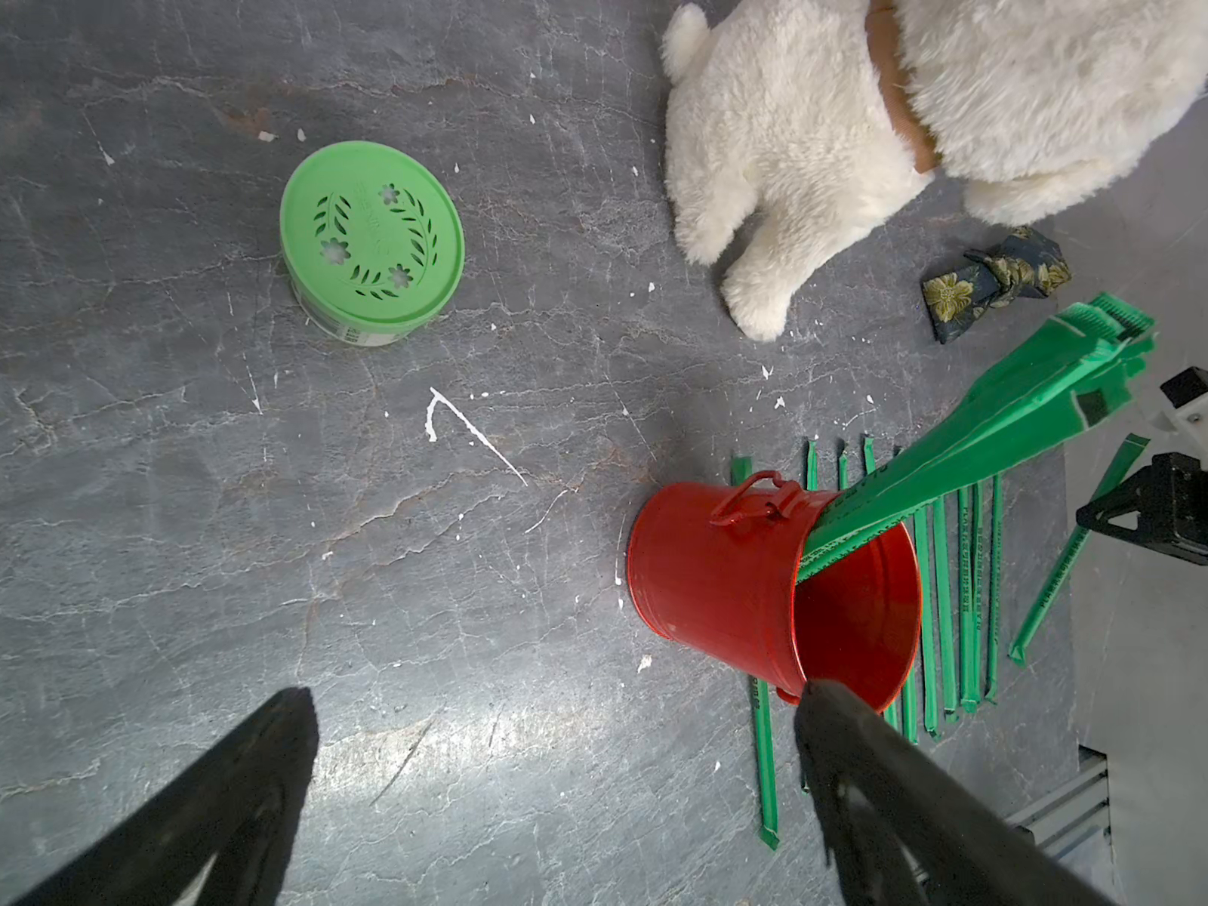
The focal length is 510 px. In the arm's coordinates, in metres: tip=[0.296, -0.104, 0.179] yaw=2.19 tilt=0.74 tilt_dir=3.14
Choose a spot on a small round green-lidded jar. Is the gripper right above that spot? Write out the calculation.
Small round green-lidded jar: at (371, 234)
Spot straight below the gripper: (396, 586)
Offset right in the image ≈ -0.022 m
Offset up in the image ≈ 0.132 m
Image right, in the arm's axes = (cos(yaw), sin(yaw)) = (cos(2.19), sin(2.19)) = (-0.580, 0.814)
Image up, in the arm's axes = (-sin(yaw), cos(yaw)) = (-0.814, -0.580)
Move = offset right * image right + offset up * image up = -0.022 * (-0.580, 0.814) + 0.132 * (-0.814, -0.580) = (-0.095, -0.094) m
Target = tip + move = (0.296, -0.104) + (-0.095, -0.094) = (0.201, -0.198) m
Length of the move = sqrt((-0.095)^2 + (-0.094)^2) = 0.134 m
Lined up (within 0.02 m)? 0.134 >= 0.02, so no
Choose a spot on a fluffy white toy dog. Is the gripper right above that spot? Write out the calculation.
Fluffy white toy dog: at (1046, 86)
Spot straight below the gripper: (396, 586)
Offset right in the image ≈ 0.219 m
Offset up in the image ≈ 0.192 m
Image right, in the arm's axes = (cos(yaw), sin(yaw)) = (cos(2.19), sin(2.19)) = (-0.580, 0.814)
Image up, in the arm's axes = (-sin(yaw), cos(yaw)) = (-0.814, -0.580)
Move = offset right * image right + offset up * image up = 0.219 * (-0.580, 0.814) + 0.192 * (-0.814, -0.580) = (-0.283, 0.067) m
Target = tip + move = (0.296, -0.104) + (-0.283, 0.067) = (0.013, -0.037) m
Length of the move = sqrt((-0.283)^2 + 0.067^2) = 0.291 m
Lined up (within 0.02 m)? 0.291 >= 0.02, so no
